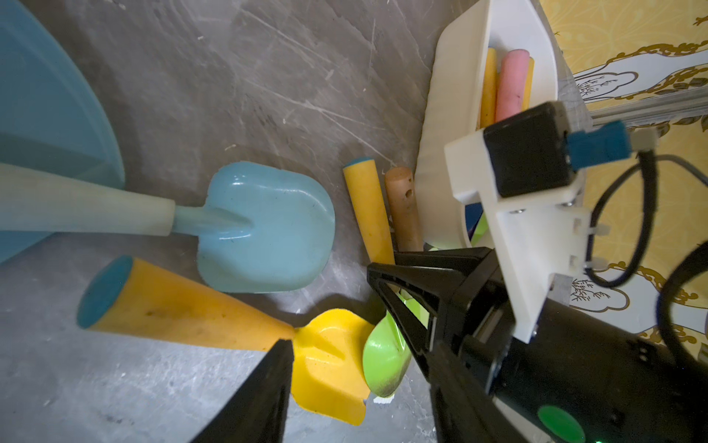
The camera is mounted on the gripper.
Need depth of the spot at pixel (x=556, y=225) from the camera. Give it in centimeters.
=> Roughly 11.6 cm.
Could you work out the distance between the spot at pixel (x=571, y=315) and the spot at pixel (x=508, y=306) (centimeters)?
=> I'd say 2.9 cm.
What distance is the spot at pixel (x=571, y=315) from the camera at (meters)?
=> 0.117 m, roughly.
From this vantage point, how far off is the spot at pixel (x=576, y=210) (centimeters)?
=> Approximately 11.5 cm.
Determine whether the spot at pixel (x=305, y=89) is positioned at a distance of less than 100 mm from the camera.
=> nope
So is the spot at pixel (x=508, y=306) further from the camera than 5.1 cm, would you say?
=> yep
